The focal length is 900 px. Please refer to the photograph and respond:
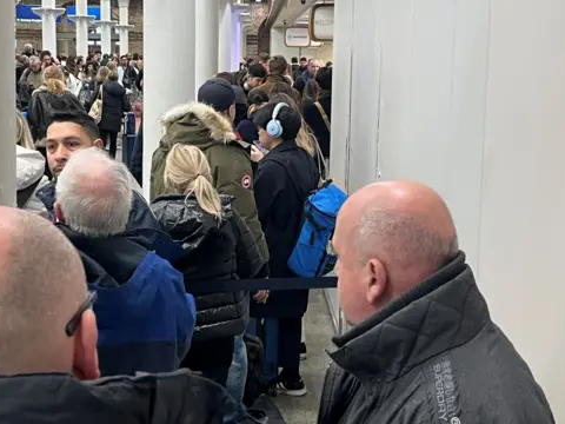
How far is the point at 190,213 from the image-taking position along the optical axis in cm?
425

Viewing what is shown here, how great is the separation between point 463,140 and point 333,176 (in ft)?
22.0

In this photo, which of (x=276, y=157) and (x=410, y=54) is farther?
(x=276, y=157)

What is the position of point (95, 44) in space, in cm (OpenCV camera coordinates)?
(-1297, -1166, 6197)

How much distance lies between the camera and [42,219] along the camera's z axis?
146 centimetres

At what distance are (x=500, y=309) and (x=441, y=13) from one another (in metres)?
1.47

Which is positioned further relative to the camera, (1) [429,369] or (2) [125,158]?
(2) [125,158]

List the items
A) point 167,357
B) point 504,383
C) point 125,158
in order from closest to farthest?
point 504,383, point 167,357, point 125,158

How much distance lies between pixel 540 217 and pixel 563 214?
0.51ft

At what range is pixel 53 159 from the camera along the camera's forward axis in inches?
183

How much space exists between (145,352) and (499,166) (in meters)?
1.32

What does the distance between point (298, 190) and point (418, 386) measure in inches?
164

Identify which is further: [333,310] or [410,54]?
[333,310]

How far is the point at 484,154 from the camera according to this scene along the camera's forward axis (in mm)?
3186

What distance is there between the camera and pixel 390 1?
5.41 m

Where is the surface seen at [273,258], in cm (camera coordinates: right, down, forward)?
(-6, 32, 613)

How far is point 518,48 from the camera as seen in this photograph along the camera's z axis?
286cm

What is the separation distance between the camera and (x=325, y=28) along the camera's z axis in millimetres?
15256

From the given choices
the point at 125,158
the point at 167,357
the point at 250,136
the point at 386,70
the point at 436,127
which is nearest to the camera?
the point at 167,357

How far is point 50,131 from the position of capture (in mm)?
4754

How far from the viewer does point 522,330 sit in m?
2.79

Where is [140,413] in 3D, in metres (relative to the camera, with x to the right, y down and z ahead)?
(-0.22, 0.31, 1.38)

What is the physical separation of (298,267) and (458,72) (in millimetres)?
2545
